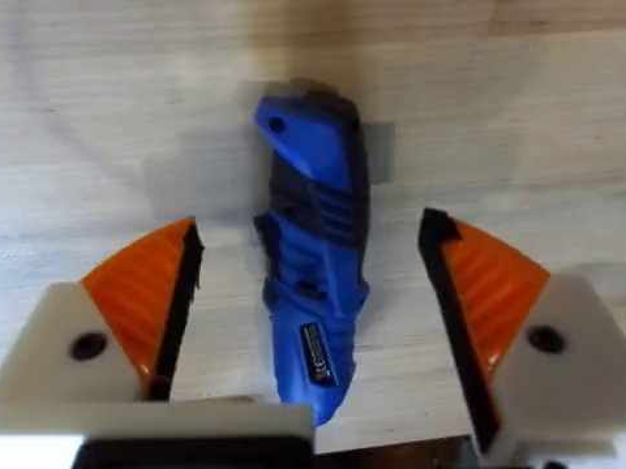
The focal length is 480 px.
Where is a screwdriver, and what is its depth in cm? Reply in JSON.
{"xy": [312, 279], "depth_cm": 22.9}
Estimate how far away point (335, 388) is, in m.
0.259
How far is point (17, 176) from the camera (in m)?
0.227
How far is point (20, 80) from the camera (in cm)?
20.7
